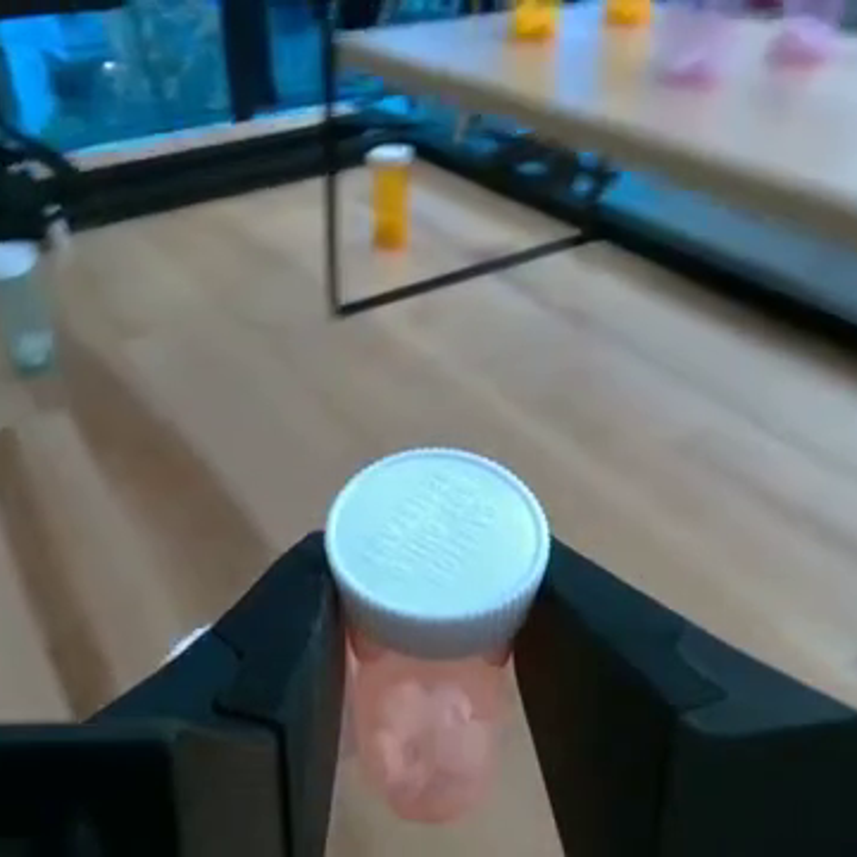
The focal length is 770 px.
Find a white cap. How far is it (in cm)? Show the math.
Pixel: (436, 534)
Edge pixels: (327, 553), (548, 553)
Apparent span = 548 - 327 = 221 px
Physical span ≈ 2.5 cm
Depth = focal length * physical span / apparent span = 770 * 2.5 / 221 = 8.7 cm
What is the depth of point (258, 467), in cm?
34.2
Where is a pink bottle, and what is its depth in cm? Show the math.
Pixel: (803, 46)
Edge pixels: (777, 33), (836, 33)
Apparent span = 836 - 777 = 59 px
Physical span ≈ 2.2 cm
Depth = focal length * physical span / apparent span = 770 * 2.2 / 59 = 28.7 cm
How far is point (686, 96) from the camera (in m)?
0.266
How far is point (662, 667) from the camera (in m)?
0.066
